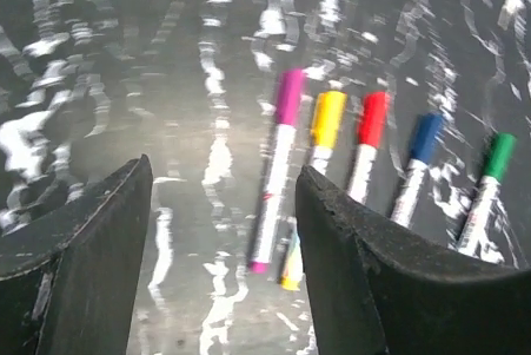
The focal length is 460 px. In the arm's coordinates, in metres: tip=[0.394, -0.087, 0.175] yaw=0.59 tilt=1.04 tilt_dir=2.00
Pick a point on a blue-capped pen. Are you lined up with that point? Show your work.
Blue-capped pen: at (424, 143)
Where the gripper would land if lowered straight down: (158, 176)
Gap right in the picture ~ 0.198 m
Gap up in the picture ~ 0.026 m
Picture right, in the arm's axes = (cos(yaw), sin(yaw)) = (cos(0.59), sin(0.59)) = (0.831, 0.556)
Picture up, in the arm's axes = (-sin(yaw), cos(yaw)) = (-0.556, 0.831)
Move = gap right * picture right + gap up * picture up = 0.198 * (0.831, 0.556) + 0.026 * (-0.556, 0.831) = (0.150, 0.132) m
New position = tip + move = (0.394, -0.087) + (0.150, 0.132) = (0.544, 0.045) m
Distance to move = sqrt(0.150**2 + 0.132**2) = 0.200 m
Lined up (within 0.02 m)? 0.200 >= 0.02, so no
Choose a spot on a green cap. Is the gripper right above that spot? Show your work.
Green cap: at (502, 146)
Where the gripper would land if lowered straight down: (158, 176)
Gap right in the picture ~ 0.272 m
Gap up in the picture ~ 0.025 m
Picture right, in the arm's axes = (cos(yaw), sin(yaw)) = (cos(0.59), sin(0.59)) = (0.831, 0.556)
Picture up, in the arm's axes = (-sin(yaw), cos(yaw)) = (-0.556, 0.831)
Move = gap right * picture right + gap up * picture up = 0.272 * (0.831, 0.556) + 0.025 * (-0.556, 0.831) = (0.212, 0.172) m
New position = tip + move = (0.394, -0.087) + (0.212, 0.172) = (0.606, 0.085) m
Distance to move = sqrt(0.212**2 + 0.172**2) = 0.273 m
Lined up (within 0.02 m)? 0.273 >= 0.02, so no
